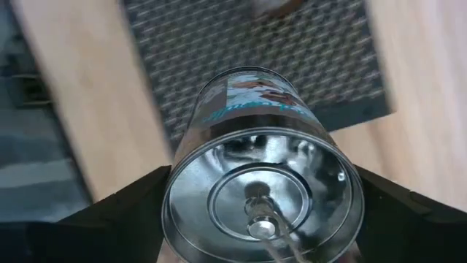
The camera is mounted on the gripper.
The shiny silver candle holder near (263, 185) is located 2.3 centimeters from the end effector's fingertips.
